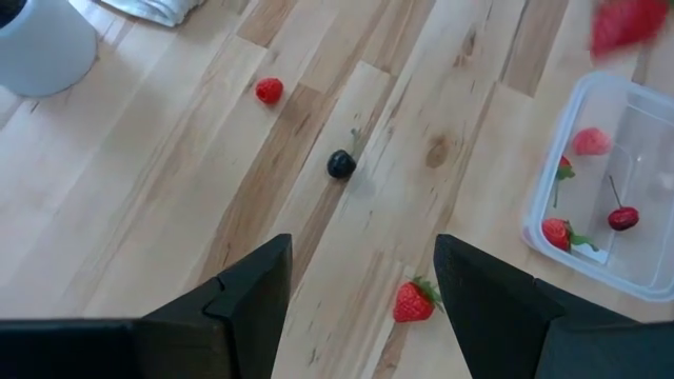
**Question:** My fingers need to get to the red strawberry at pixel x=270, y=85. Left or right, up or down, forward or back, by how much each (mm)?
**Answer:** Left 76mm, then up 41mm, then forward 237mm

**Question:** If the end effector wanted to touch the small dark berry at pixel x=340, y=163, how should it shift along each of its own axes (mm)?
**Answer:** Left 10mm, then down 24mm, then forward 196mm

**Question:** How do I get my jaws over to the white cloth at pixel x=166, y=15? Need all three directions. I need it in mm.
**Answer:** Left 180mm, then up 106mm, then forward 274mm

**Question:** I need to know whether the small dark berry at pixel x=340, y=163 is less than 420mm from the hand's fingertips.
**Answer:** Yes

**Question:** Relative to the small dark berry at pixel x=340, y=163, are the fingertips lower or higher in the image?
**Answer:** Lower

